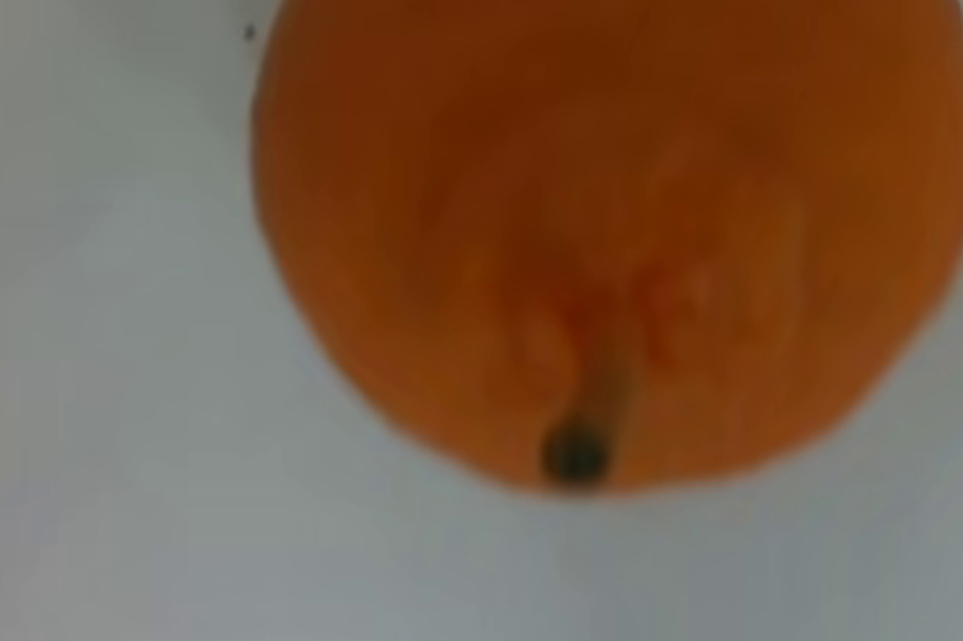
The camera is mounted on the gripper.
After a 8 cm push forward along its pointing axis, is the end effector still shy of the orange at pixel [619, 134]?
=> Nope
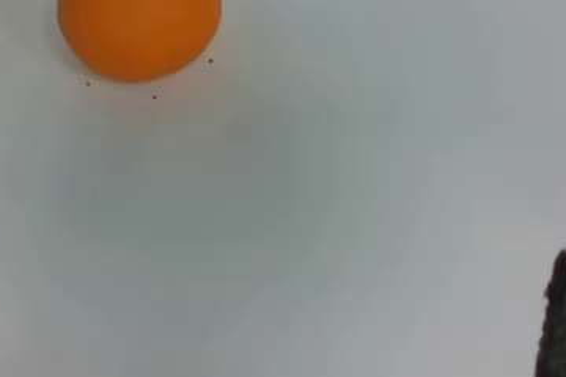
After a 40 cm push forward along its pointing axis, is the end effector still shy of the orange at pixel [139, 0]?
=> Nope
